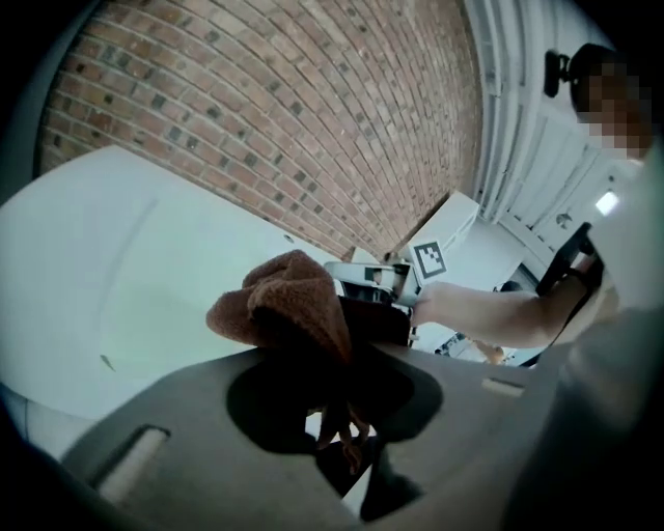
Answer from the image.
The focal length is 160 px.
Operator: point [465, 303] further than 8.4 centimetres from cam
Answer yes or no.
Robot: Yes
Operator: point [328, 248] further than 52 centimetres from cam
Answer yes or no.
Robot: Yes
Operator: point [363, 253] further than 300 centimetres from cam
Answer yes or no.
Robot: No
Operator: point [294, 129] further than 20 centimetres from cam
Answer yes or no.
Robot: Yes
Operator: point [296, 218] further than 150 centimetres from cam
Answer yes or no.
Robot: No
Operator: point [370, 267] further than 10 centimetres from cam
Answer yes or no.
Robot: Yes
